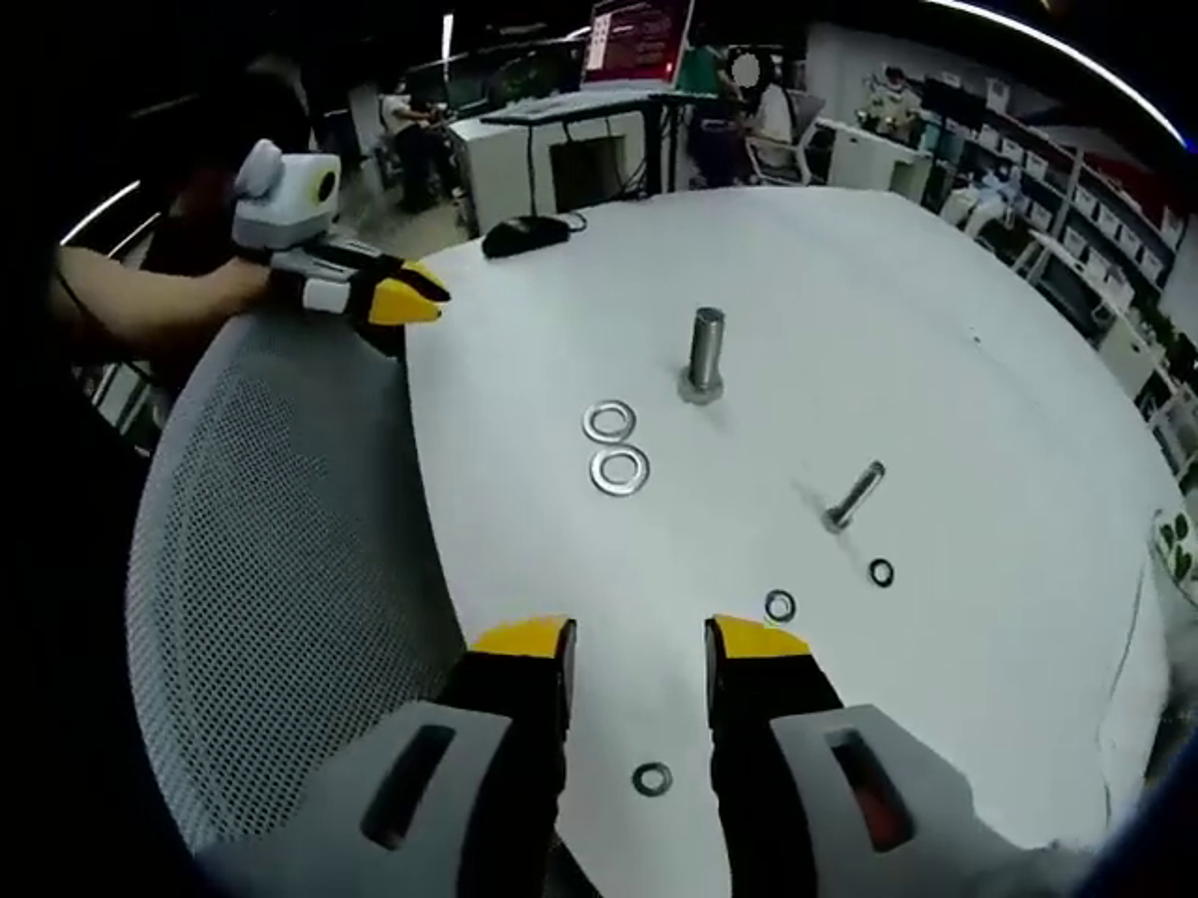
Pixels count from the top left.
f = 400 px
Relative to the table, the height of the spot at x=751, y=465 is 0.0 cm.
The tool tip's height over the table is 6.6 cm.
